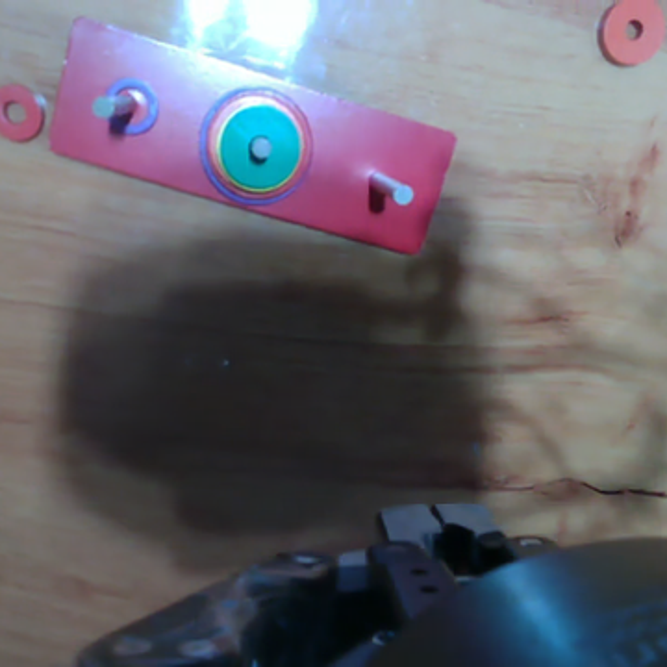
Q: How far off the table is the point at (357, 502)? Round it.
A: 0 inches.
